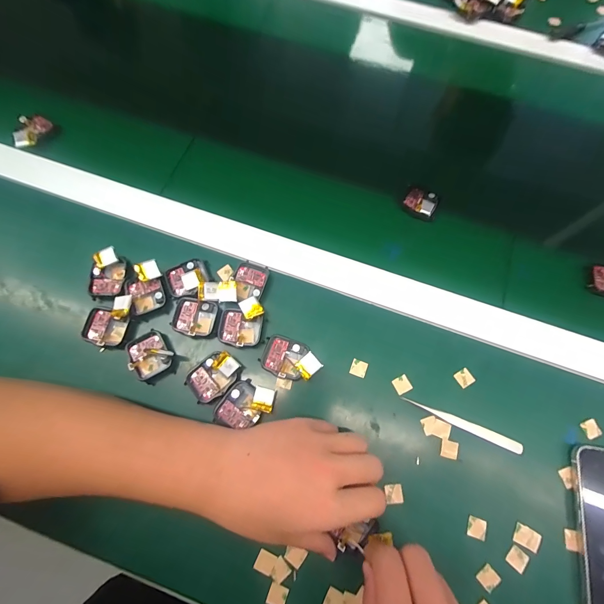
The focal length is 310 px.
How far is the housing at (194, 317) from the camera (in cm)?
32.3
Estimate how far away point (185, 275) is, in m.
0.33
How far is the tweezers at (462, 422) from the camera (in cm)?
30.1
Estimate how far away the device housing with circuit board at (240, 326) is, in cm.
31.9
